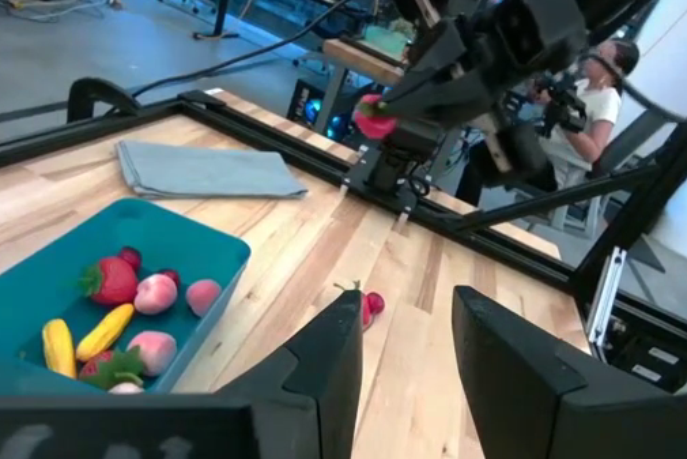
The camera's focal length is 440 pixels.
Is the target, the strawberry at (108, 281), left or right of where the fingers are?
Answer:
left
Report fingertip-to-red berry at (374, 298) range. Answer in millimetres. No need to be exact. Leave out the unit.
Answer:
380
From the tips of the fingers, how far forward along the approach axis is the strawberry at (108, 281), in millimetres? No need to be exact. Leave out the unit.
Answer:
223
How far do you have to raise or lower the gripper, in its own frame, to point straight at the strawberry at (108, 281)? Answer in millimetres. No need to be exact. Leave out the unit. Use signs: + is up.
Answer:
-105
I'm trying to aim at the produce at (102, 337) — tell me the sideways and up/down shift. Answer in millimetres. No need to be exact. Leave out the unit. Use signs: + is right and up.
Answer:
(-208, -132)
